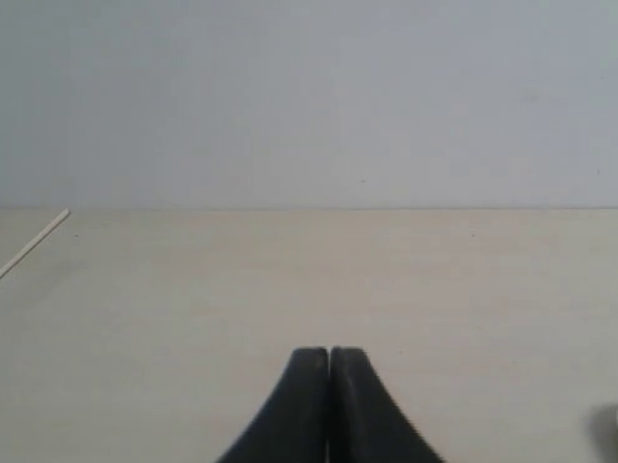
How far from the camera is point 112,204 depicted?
722 mm

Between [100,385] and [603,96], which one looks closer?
[100,385]

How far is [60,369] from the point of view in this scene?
461 millimetres

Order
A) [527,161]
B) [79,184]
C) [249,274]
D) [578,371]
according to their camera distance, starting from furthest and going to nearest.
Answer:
[79,184] > [527,161] > [249,274] > [578,371]

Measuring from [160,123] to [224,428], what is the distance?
0.37 metres

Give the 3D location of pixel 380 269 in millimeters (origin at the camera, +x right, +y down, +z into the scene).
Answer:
(67, 35, 567)

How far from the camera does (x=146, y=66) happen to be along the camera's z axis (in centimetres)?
63.0

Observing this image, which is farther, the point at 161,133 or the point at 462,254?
the point at 161,133

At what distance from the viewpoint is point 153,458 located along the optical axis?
1.239ft

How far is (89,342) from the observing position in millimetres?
488

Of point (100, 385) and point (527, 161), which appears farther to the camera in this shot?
point (527, 161)

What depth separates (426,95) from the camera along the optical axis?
615 millimetres

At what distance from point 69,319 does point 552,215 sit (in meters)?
0.49

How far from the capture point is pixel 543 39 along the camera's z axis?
0.58 meters

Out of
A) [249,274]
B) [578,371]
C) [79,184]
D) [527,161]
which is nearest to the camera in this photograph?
[578,371]

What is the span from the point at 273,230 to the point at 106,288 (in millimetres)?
178

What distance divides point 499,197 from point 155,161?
0.38 metres

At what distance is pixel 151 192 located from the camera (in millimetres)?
708

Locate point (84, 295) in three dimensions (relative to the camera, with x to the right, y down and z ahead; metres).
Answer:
(-0.200, 0.057, 0.555)

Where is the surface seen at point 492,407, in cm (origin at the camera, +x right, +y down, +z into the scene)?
(12.0, 11.5, 39.8)

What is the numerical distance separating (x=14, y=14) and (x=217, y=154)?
23.6 cm

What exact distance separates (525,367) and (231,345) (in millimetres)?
217

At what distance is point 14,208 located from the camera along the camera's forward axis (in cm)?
73.6
